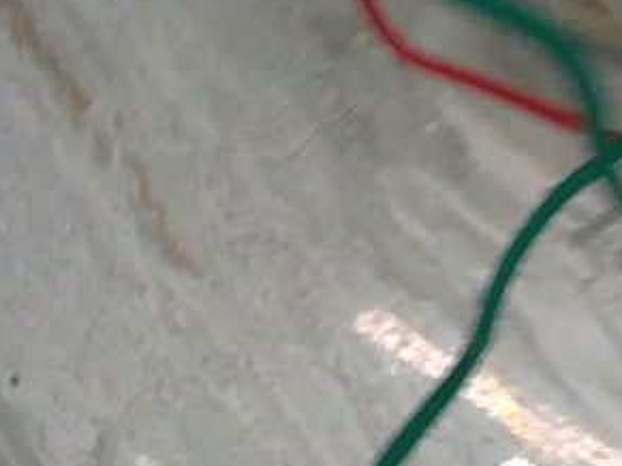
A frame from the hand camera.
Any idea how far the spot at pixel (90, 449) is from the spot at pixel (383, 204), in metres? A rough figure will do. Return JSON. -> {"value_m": 0.12}
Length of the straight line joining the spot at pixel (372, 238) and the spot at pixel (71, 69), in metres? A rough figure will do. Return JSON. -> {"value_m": 0.10}
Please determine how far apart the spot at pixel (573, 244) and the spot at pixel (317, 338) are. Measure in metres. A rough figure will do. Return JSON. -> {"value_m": 0.06}
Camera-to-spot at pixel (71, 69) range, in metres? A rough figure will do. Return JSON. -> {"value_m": 0.22}
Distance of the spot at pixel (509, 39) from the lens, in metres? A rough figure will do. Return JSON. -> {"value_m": 0.15}
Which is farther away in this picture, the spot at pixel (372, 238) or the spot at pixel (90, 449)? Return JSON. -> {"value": "spot at pixel (90, 449)"}
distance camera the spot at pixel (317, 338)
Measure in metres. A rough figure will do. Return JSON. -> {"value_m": 0.19}
